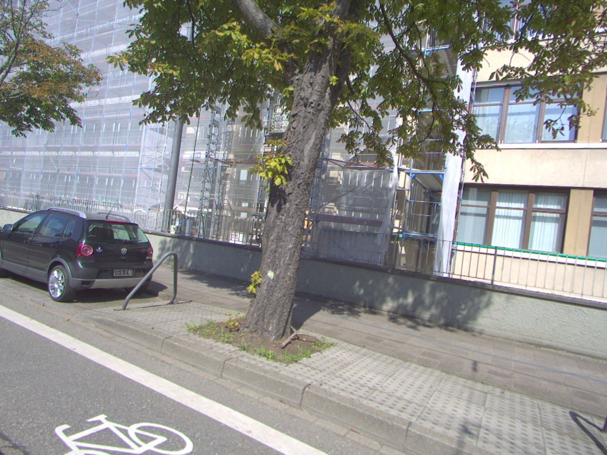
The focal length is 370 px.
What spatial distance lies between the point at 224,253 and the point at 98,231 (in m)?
3.64

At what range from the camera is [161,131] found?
19.3 m

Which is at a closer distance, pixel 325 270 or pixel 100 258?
pixel 100 258

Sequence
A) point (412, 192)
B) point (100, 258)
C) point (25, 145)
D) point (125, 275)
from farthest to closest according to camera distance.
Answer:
point (25, 145) → point (412, 192) → point (125, 275) → point (100, 258)

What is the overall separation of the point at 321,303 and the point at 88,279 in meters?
4.59

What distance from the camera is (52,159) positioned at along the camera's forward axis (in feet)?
98.3

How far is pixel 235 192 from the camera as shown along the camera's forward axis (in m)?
18.4

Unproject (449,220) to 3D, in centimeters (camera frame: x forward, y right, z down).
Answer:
(1354, 527, -25)

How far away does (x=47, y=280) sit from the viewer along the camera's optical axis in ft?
21.0

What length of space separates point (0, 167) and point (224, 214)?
2934cm

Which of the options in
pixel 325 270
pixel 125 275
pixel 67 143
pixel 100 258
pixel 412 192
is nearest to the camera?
pixel 100 258

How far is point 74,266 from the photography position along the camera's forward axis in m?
6.08

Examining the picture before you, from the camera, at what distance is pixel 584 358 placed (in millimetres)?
6332

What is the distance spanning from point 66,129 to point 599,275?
34.5m

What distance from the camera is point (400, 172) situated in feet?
44.8

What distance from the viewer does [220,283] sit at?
379 inches

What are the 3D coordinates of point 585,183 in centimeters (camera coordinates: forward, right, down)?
(1404, 1051, -157)

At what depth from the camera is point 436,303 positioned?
25.3 ft

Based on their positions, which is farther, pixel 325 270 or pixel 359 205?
pixel 359 205

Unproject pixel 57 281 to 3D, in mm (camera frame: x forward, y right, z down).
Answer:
(6290, -4161, 885)

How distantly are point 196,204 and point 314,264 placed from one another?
10121mm

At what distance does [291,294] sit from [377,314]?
3642mm

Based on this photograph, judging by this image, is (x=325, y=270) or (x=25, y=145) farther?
(x=25, y=145)
